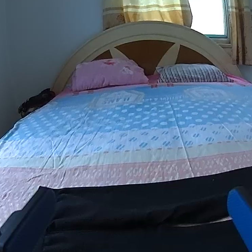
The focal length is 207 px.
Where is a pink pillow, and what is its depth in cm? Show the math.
Position in the image: (109, 75)
Edges: (70, 77), (143, 69)
Span in the image = √((143 - 70)² + (77 - 69)²) = 73 px
True span ≈ 59.8 cm
Depth = focal length · true span / span in the image = 207 · 59.8 / 73 = 169.6 cm
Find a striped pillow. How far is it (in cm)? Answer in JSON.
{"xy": [193, 73], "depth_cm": 165.3}
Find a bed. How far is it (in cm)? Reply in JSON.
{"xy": [146, 129], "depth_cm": 78.5}
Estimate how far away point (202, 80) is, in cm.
160.6
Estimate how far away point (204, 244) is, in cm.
29.3
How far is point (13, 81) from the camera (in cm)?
197.3
